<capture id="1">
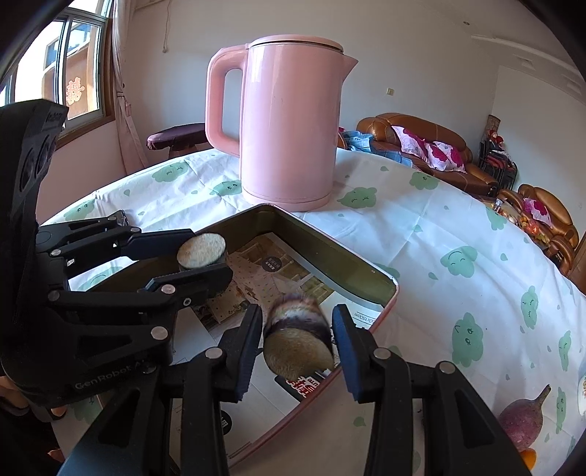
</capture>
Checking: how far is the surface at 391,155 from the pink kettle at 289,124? 53.4 inches
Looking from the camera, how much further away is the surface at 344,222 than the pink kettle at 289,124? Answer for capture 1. 1.9 inches
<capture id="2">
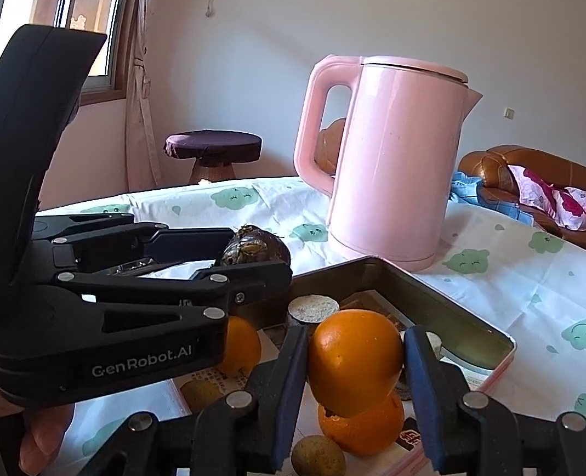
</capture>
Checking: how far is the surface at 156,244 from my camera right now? 6.6 inches
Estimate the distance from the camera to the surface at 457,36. 80.8 inches
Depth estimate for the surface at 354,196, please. 14.3 inches
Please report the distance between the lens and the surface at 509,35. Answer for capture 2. 78.9 inches
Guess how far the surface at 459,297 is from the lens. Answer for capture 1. 7.8 inches
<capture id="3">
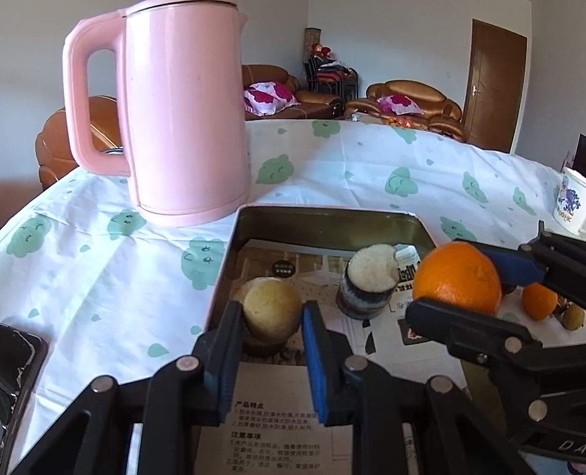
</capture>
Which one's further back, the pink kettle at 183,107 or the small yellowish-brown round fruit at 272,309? The pink kettle
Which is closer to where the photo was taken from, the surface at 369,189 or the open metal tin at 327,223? The open metal tin at 327,223
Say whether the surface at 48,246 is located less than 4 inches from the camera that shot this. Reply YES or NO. NO
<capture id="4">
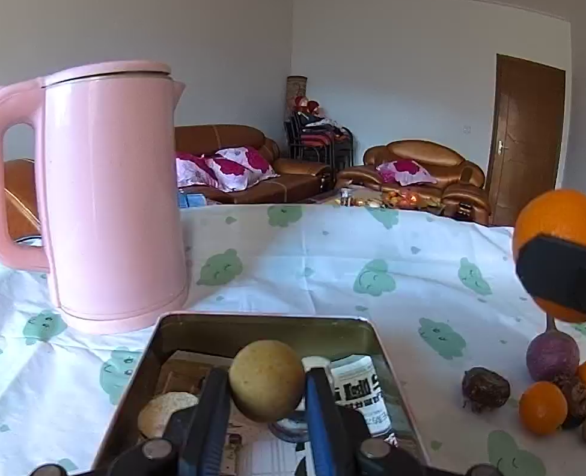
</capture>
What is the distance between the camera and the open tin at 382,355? 8.4 inches
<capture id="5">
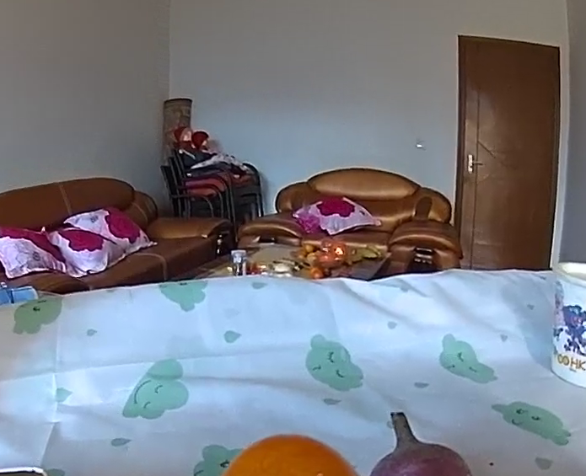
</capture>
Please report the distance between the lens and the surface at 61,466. 10.5 inches
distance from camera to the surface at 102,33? 146.0 inches
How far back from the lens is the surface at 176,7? 181.2 inches
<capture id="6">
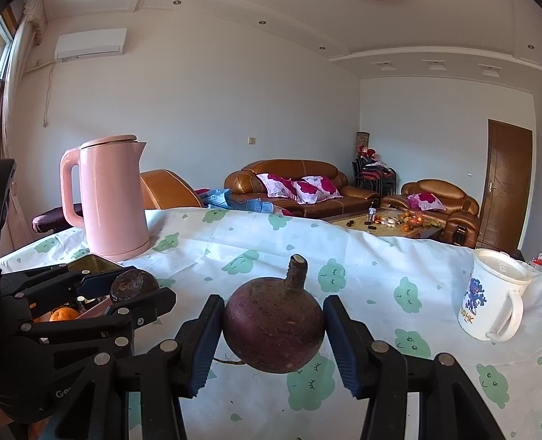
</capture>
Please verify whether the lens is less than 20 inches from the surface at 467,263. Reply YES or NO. YES
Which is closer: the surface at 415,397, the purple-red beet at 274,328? The purple-red beet at 274,328
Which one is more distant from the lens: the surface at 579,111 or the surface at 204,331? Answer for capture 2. The surface at 579,111
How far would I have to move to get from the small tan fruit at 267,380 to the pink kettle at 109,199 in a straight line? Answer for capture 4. 9.0 inches
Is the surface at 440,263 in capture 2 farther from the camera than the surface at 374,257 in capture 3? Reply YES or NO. YES
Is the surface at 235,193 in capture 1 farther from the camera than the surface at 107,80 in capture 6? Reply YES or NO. NO
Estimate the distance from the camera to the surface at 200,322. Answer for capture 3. 7.1 inches
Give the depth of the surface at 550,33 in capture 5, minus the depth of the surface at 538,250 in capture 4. 148.4 inches
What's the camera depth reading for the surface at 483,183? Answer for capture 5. 164.3 inches
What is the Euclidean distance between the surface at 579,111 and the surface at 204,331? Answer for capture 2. 146.4 inches
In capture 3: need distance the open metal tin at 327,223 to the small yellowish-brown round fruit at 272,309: 5.3 inches
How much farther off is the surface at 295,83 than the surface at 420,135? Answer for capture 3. 116.7 inches
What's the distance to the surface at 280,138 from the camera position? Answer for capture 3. 15.3 inches
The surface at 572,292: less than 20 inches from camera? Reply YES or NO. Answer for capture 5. YES
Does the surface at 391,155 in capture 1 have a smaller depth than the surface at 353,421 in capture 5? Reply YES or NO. NO
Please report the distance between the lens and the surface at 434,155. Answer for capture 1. 76.5 inches
